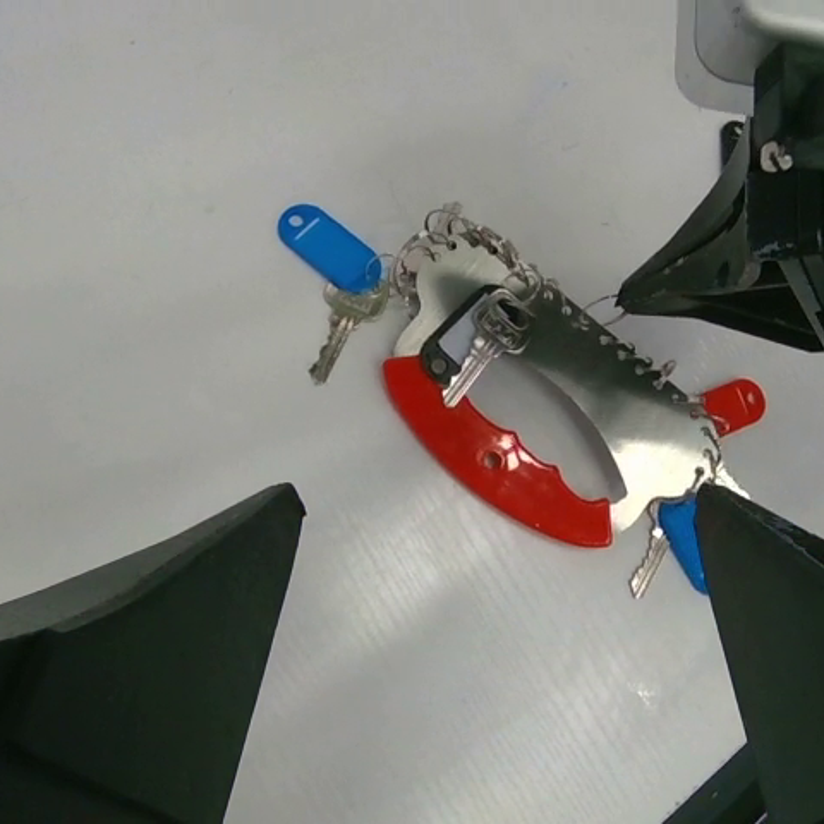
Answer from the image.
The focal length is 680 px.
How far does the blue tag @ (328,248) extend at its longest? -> 48 mm
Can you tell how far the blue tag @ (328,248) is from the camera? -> 278 mm
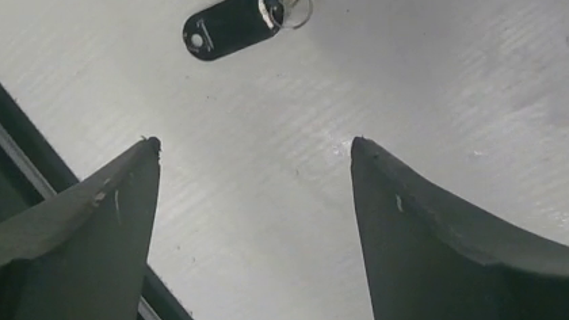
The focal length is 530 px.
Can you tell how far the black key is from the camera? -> 219 mm
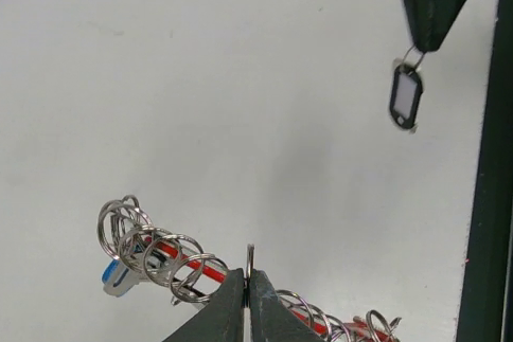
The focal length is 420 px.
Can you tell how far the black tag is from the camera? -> 241 mm
